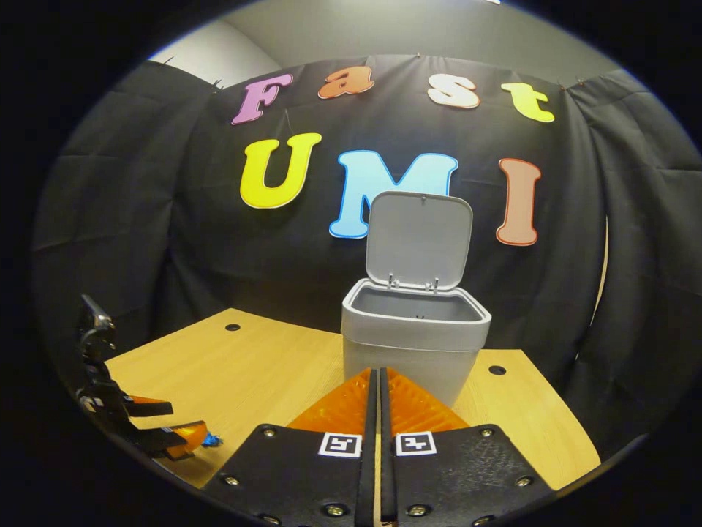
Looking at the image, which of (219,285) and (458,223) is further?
(219,285)

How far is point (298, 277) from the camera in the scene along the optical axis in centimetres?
72.7

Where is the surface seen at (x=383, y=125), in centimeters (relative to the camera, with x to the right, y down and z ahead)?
(8.6, -48.7, 60.3)

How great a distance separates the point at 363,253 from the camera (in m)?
0.651

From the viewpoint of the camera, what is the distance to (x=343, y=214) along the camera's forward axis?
639 mm

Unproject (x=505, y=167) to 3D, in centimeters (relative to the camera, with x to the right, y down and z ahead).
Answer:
(43.3, -32.1, 51.0)

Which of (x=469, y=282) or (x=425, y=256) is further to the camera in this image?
(x=469, y=282)

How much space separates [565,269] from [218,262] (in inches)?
48.33

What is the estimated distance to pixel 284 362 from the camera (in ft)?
1.768

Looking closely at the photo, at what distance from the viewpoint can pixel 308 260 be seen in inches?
27.78

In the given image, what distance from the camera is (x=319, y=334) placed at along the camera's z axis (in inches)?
28.29

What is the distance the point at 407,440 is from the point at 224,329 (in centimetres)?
79.2

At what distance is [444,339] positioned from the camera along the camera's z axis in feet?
0.830

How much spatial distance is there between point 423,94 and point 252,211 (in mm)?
737

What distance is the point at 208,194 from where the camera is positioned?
0.775 metres

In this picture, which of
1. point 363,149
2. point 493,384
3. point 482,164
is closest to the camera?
point 493,384

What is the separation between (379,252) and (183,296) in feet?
3.023

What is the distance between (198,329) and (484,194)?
3.329ft

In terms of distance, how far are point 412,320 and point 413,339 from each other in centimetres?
2.8

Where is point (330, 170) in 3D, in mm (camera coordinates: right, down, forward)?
(-67, -318, 653)

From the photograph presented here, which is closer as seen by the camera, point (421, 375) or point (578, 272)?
point (421, 375)

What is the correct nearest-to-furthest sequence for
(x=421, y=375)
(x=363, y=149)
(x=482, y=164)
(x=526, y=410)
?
(x=421, y=375)
(x=526, y=410)
(x=482, y=164)
(x=363, y=149)

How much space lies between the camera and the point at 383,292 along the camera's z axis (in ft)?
1.441
